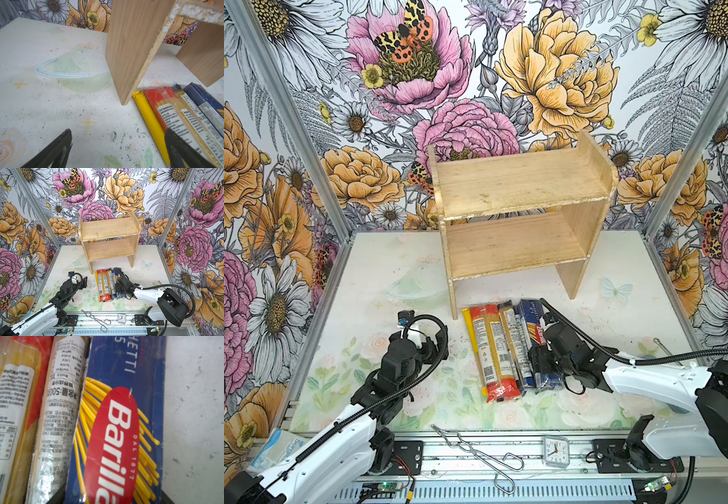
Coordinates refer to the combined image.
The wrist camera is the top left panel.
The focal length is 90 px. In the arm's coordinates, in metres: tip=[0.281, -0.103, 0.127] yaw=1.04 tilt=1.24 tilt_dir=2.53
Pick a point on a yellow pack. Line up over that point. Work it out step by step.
Yellow pack: at (147, 113)
Where the gripper would land: (104, 155)
Gap right in the picture ≈ 0.091 m
Gap up in the picture ≈ 0.072 m
Picture right, in the arm's axes = (cos(yaw), sin(yaw)) = (cos(1.04), sin(1.04)) = (0.506, 0.862)
Picture up, in the arm's axes = (-sin(yaw), cos(yaw)) = (-0.862, 0.506)
Move = gap right × picture right + gap up × picture up = 0.091 × (0.506, 0.862) + 0.072 × (-0.862, 0.506) = (-0.016, 0.115) m
Goal = tip + move = (0.281, -0.103) + (-0.016, 0.115) = (0.265, 0.012) m
Length of the move = √((-0.016)² + 0.115²) = 0.116 m
Lined up before moving (within 0.02 m)? 0.116 ≥ 0.02, so no
